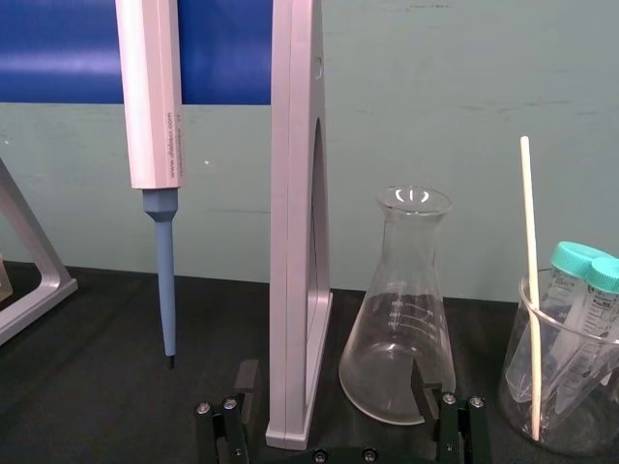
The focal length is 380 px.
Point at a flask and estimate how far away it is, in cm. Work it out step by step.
Pixel: (402, 319)
Endpoints: (391, 188), (398, 425)
Size in pixels = √((398 - 391)² + (425 - 188)²) = 237 px
True size ≈ 15.5 cm
Depth = focal length · true size / size in pixels = 380 · 15.5 / 237 = 24.9 cm
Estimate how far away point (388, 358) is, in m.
0.235
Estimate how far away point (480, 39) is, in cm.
50.2
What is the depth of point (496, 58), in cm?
50.8
